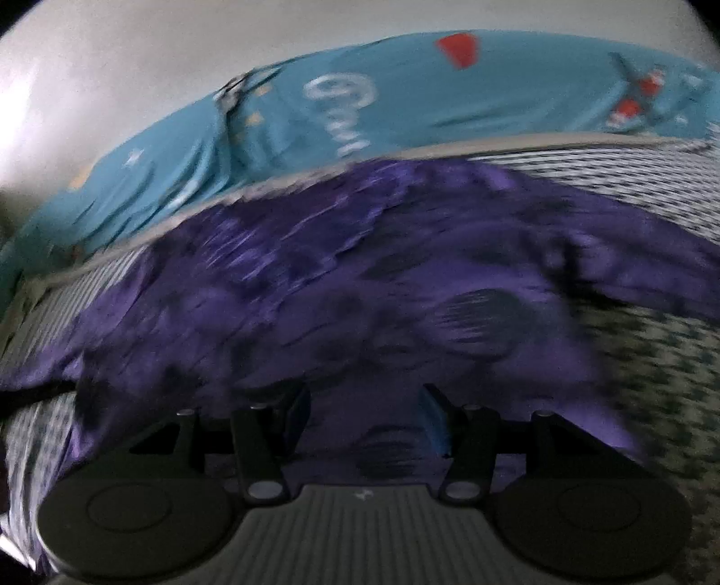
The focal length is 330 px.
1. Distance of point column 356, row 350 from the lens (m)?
0.219 meters
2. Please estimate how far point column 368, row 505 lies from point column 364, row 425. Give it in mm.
130 millimeters
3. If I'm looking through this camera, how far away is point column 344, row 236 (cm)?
29.2 centimeters
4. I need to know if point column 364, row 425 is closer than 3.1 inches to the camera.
Nope
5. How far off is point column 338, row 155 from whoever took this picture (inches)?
16.4 inches
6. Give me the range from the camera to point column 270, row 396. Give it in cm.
20.8 centimeters
